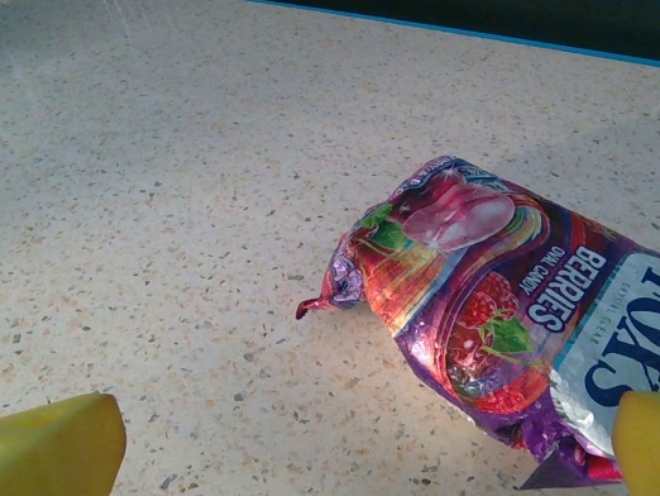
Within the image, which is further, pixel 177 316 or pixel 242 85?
pixel 242 85

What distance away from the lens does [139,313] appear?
0.222 meters

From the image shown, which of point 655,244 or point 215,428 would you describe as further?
point 655,244

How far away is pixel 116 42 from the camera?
41.6cm

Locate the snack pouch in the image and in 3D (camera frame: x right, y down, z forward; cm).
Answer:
(534, 318), at (6.4, 2.2, 15.1)

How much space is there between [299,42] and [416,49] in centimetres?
9.6

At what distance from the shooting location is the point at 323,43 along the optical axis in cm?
39.8

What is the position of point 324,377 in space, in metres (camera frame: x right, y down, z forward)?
(-0.002, 0.051, 0.196)

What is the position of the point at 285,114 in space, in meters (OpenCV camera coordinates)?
(-0.029, -0.088, 0.327)

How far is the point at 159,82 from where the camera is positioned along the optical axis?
0.365m

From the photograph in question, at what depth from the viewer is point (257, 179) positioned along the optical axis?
0.925ft

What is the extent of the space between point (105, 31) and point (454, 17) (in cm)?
30.6

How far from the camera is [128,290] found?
0.760 feet

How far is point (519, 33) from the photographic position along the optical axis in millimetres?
416

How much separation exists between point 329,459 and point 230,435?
0.121 feet

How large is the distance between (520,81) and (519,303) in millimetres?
245

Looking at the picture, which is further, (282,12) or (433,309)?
(282,12)

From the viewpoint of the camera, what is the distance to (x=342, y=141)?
0.304 metres
